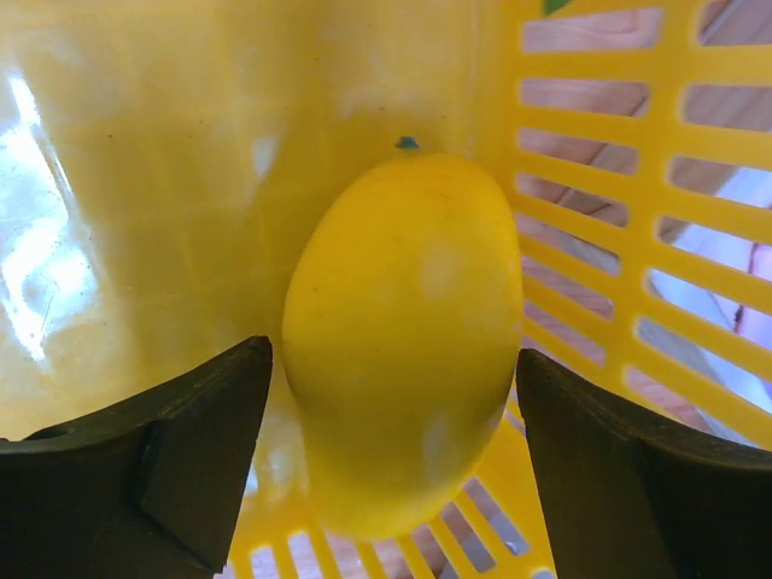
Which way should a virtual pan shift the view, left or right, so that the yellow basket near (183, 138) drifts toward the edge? Right.
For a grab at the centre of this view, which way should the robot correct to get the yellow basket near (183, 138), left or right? Left.
